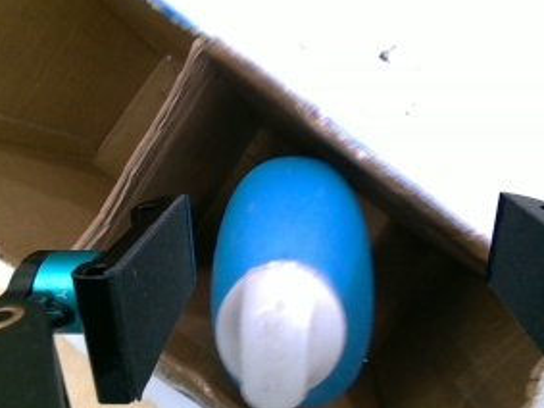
Measured point to point, the white cap at pixel (x=277, y=341) and the blue plastic bottle at pixel (x=293, y=258) are 2.5 cm apart.
Measured in 3D, the distance from the point at (x=125, y=330) to the point at (x=227, y=151) is 18.7 cm.
In this image, the depth of the blue plastic bottle at pixel (x=293, y=258) is roughly 11.5 cm.
The point at (x=366, y=20) and the point at (x=0, y=33) sit about 21.5 cm from each other.
In this image, the depth of the white cap at pixel (x=277, y=341) is roughly 9.7 cm.
